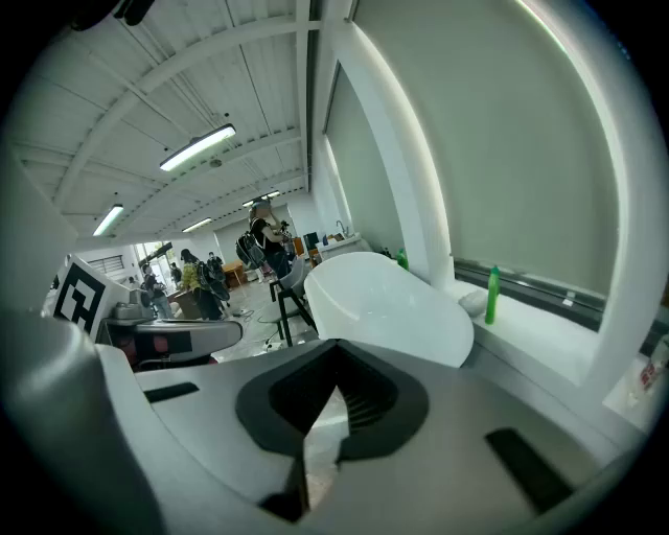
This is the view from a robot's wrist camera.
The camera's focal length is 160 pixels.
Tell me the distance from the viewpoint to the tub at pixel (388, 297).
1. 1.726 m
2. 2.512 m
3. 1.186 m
3. 1.186 m
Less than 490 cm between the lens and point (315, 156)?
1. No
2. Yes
2. Yes
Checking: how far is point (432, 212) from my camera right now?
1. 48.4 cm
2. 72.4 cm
2. 72.4 cm
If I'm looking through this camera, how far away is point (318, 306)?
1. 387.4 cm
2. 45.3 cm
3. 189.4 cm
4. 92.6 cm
4. 92.6 cm
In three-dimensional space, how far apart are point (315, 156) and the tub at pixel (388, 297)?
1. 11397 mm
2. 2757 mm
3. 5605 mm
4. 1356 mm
2. 2757 mm
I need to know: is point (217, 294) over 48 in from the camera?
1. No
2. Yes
2. Yes
